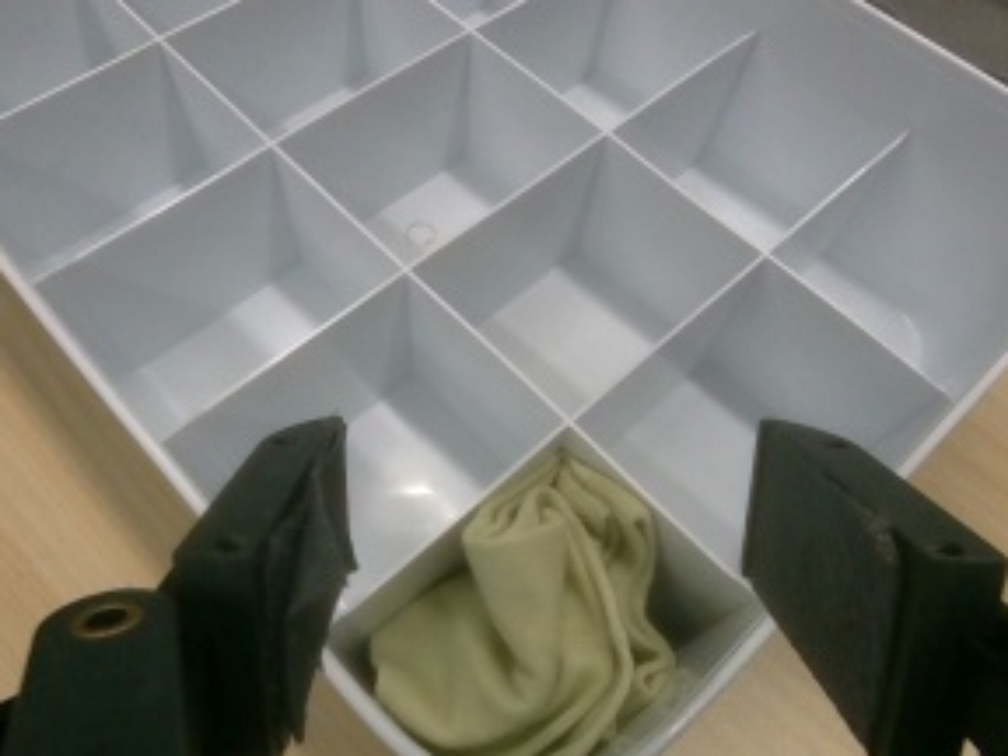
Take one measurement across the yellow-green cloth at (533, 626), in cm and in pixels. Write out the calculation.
True size ~ 4.7 cm
Endpoints: (466, 558), (624, 717)
Size in the image = sqrt((624 - 466)**2 + (717 - 558)**2) = 224 px
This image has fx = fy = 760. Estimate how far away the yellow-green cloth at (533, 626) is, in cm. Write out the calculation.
Depth = focal length * true size / size in the image = 760 * 4.7 / 224 = 15.9 cm
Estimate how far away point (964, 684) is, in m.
0.070
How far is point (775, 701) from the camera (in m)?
0.211
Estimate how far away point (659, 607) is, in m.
0.195
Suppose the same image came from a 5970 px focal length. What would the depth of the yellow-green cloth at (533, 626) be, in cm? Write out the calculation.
Depth = focal length * true size / size in the image = 5970 * 4.7 / 224 = 125.3 cm
